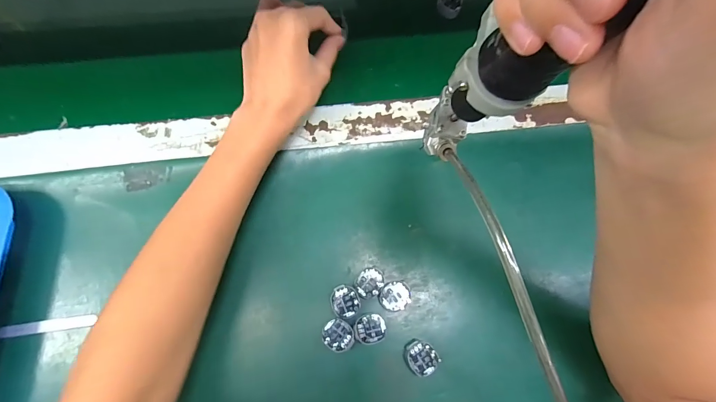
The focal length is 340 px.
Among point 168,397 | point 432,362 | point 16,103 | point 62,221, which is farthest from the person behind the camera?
point 16,103

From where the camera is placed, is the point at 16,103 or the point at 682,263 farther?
the point at 16,103

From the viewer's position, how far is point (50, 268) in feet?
1.02

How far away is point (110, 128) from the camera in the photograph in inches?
13.64

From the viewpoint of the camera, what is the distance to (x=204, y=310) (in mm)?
258

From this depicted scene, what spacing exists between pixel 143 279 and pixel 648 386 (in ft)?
1.14

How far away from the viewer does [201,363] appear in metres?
0.29

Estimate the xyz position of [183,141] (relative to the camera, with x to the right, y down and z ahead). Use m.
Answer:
(-0.178, -0.061, 0.346)

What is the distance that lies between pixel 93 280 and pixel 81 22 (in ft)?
3.81

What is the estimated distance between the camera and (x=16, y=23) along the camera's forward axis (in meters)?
0.95

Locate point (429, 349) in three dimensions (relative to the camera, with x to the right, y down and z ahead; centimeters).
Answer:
(6.2, 12.9, 29.3)

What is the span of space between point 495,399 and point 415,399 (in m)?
0.07

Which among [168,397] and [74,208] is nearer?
[168,397]

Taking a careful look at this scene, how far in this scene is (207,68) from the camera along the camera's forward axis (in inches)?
20.60

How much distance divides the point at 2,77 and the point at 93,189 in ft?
0.60

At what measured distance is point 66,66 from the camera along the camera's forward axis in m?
0.41

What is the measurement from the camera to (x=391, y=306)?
0.30 metres

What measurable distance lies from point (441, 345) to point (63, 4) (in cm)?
136.8

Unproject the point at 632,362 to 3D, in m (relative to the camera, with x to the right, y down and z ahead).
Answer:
(0.186, 0.110, 0.230)

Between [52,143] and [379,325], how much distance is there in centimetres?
36.6

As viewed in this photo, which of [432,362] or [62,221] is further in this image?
[62,221]

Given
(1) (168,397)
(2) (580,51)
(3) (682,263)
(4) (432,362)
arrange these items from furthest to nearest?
(4) (432,362), (1) (168,397), (3) (682,263), (2) (580,51)

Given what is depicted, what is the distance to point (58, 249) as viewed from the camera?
12.39 inches
